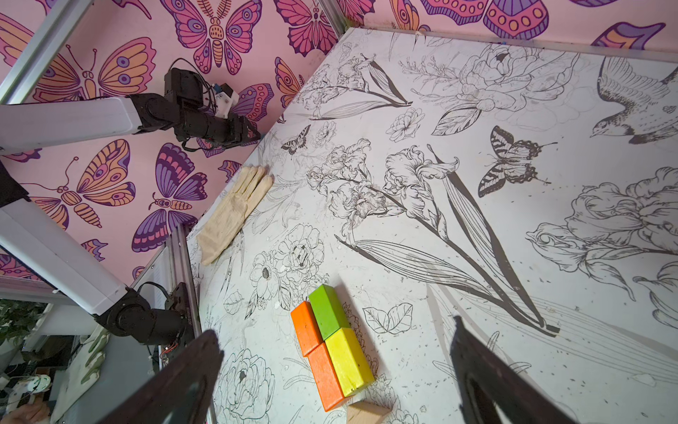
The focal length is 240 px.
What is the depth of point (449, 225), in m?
0.302
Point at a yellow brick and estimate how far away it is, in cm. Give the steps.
Position in the image: (349, 361)
Endpoints: (333, 366), (364, 354)
Size in pixels = √((364 − 333)² + (366 − 354)²) = 33 px
Real size ≈ 3.8 cm
Distance = focal length × real size / size in pixels = 240 × 3.8 / 33 = 27.6 cm
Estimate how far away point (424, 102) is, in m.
0.398
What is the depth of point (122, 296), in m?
0.426
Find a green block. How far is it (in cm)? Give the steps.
Position in the image: (328, 311)
Endpoints: (314, 316), (341, 304)
Size in pixels = √((341 − 314)² + (316 − 304)²) = 30 px
Real size ≈ 3.9 cm
Distance = focal length × real size / size in pixels = 240 × 3.9 / 30 = 31.2 cm
